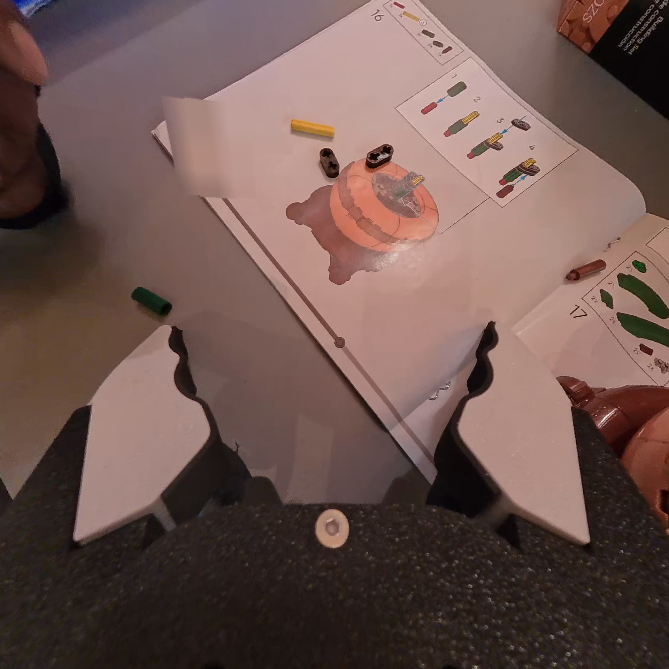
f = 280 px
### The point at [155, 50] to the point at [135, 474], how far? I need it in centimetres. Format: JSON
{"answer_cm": 22.8}

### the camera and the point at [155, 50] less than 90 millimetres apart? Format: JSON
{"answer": false}

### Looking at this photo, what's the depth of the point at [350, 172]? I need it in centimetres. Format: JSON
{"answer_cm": 14.9}

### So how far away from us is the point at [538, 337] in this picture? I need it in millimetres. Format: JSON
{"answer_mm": 133}

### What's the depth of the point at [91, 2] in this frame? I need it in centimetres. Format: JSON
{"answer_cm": 16.9}

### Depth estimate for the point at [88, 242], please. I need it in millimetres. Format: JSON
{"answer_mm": 140}

